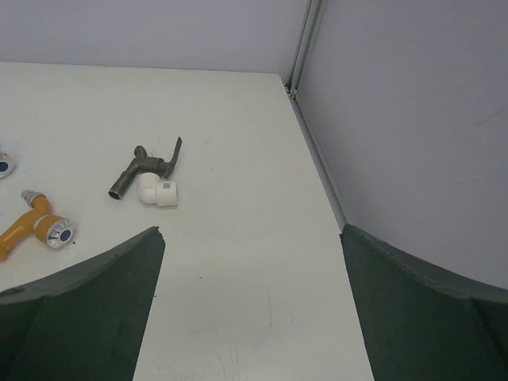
Query: If a push sent the white fitting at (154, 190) sliding toward the orange faucet, which direction would it head from the camera's viewpoint, left or right?
A. right
B. left
Result: B. left
Query: Of the orange faucet or the white fitting, which one would someone be wrong to call the one on the right in this photo?
A. the white fitting
B. the orange faucet
Result: B. the orange faucet
